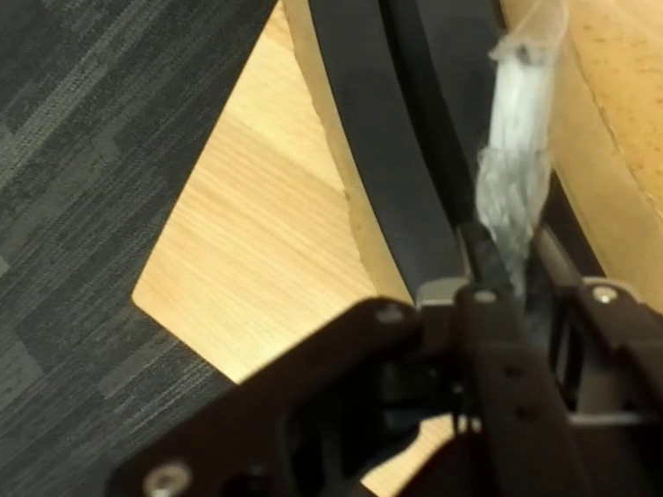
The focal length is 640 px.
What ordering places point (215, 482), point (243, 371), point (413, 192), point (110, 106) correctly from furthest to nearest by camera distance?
point (110, 106) → point (243, 371) → point (413, 192) → point (215, 482)

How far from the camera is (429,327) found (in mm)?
127

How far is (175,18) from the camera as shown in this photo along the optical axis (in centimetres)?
128.8

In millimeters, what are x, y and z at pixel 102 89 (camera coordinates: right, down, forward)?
(-469, -330, 1386)

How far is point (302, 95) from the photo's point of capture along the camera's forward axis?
32.2cm

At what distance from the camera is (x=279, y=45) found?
0.322 m

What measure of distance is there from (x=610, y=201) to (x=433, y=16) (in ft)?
0.299

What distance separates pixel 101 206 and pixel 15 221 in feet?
0.827

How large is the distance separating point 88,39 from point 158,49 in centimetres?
17.7

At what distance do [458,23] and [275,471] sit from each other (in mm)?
178

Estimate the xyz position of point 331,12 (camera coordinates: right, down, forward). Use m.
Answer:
(0.000, -0.086, 0.234)

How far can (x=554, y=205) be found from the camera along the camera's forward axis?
0.700 ft

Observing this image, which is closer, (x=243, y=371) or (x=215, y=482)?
(x=215, y=482)

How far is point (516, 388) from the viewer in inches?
3.65

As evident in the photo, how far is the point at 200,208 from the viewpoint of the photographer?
359 millimetres

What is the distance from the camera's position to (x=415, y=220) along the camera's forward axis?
0.746ft

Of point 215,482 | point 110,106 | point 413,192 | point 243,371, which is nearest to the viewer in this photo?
point 215,482

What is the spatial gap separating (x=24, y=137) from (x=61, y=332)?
440 millimetres

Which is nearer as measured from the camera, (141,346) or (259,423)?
(259,423)

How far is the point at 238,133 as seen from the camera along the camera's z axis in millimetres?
342

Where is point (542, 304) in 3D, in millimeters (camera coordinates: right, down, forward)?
(50, 13, 146)

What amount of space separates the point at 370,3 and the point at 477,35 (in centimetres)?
4.1
